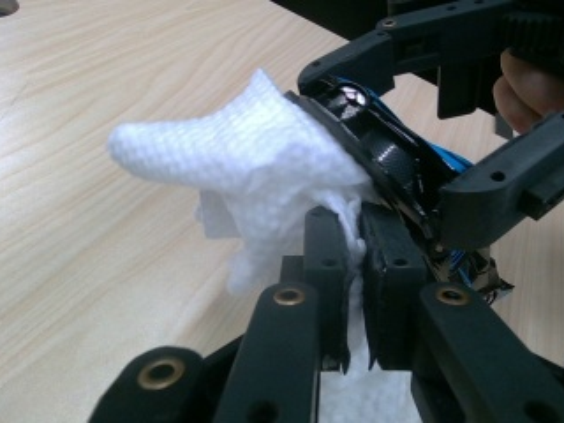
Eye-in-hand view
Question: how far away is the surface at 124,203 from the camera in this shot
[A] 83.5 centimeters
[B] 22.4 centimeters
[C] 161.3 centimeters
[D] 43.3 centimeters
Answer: B

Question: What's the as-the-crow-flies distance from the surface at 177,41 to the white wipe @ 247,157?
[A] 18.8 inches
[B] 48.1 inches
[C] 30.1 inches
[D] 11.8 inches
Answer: D

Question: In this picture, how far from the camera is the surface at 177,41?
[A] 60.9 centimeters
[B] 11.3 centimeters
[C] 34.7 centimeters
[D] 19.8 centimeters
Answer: C

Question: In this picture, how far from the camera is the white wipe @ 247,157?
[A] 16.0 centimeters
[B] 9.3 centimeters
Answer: B

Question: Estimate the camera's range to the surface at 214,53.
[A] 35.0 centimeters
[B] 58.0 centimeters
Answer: A

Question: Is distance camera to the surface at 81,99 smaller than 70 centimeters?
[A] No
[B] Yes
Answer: B

